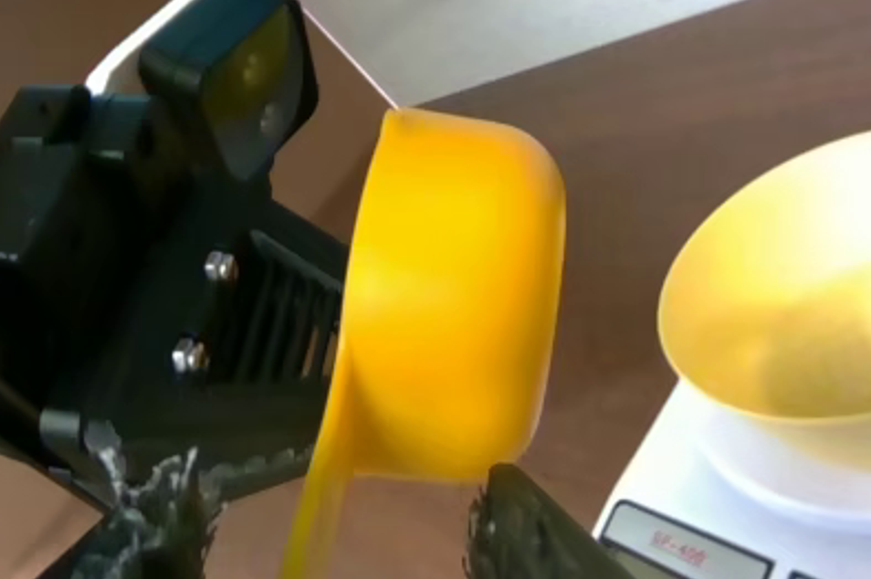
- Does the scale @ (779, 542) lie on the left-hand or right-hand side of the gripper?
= right
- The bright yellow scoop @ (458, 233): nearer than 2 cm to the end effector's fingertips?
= No
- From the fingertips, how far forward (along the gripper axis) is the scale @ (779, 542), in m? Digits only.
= 0.102
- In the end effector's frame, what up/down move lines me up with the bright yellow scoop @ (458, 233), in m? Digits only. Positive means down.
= -0.029
